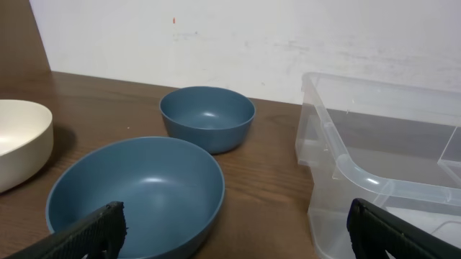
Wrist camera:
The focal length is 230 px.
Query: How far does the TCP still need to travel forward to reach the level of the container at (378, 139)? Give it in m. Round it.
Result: Roughly 0.31 m.
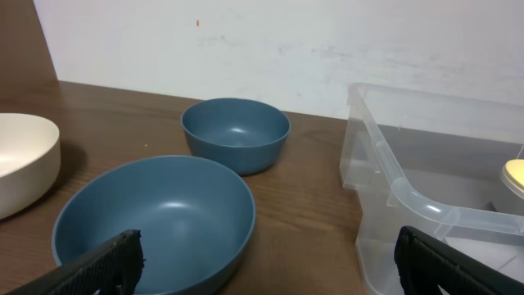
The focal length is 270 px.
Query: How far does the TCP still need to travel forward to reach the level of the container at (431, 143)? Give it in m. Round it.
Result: Roughly 0.31 m.
